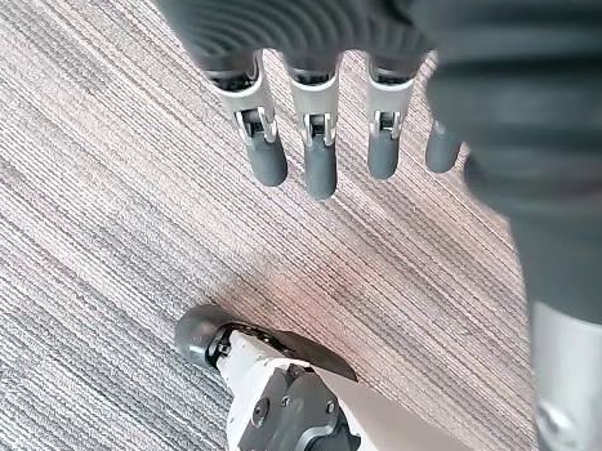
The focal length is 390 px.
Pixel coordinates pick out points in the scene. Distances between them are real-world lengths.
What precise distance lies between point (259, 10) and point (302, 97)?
6.0 cm

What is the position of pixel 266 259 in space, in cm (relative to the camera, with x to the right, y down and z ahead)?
(-3.9, 4.0, 45.4)

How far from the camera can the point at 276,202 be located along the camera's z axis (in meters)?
0.47

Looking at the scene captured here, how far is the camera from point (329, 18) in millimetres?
73

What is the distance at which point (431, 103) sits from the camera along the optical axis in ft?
0.20

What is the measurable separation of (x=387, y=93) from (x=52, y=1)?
496 mm

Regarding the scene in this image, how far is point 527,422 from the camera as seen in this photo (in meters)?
0.44

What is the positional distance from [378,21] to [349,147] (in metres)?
0.43

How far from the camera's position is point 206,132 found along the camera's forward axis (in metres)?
0.47

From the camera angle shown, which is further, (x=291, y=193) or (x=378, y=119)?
(x=291, y=193)

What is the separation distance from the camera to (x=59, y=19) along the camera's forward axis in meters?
0.47

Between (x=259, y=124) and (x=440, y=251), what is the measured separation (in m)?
0.38

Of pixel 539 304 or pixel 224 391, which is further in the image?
pixel 224 391

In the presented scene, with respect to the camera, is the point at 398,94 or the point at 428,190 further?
the point at 428,190

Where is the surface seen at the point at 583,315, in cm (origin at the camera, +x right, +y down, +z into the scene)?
(4.5, 1.4, 5.8)

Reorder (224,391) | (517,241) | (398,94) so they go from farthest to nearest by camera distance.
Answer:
1. (224,391)
2. (398,94)
3. (517,241)

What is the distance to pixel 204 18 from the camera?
80mm

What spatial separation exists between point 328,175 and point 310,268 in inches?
11.64

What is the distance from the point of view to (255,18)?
7.9 cm

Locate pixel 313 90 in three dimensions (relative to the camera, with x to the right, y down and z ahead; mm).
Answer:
(5, -44, 128)

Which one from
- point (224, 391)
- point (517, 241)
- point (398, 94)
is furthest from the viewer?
point (224, 391)

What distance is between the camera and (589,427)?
0.06 m
